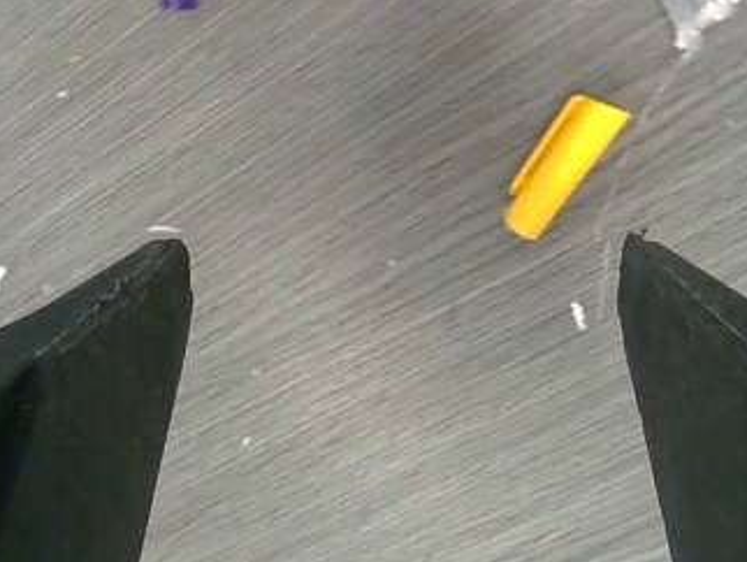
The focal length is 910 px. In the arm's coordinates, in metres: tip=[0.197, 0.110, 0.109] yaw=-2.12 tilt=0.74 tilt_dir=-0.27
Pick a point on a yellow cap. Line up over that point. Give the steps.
Yellow cap: pixel (585, 128)
Where the gripper would land: (492, 154)
Error right in the image: about 0.025 m
Error up in the image: about 0.009 m
Image right, in the arm's axes = (cos(yaw), sin(yaw)) = (cos(-2.12), sin(-2.12)) = (-0.522, -0.853)
Image up, in the arm's axes = (-sin(yaw), cos(yaw)) = (0.853, -0.522)
Move = error right * image right + error up * image up = 0.025 * (-0.522, -0.853) + 0.009 * (0.853, -0.522) = (-0.005, -0.026) m
Goal = tip + move = (0.197, 0.110) + (-0.005, -0.026) = (0.192, 0.084) m
Distance to move = sqrt((-0.005)^2 + (-0.026)^2) = 0.026 m
Lined up already (within 0.02 m)? 0.026 >= 0.02, so no
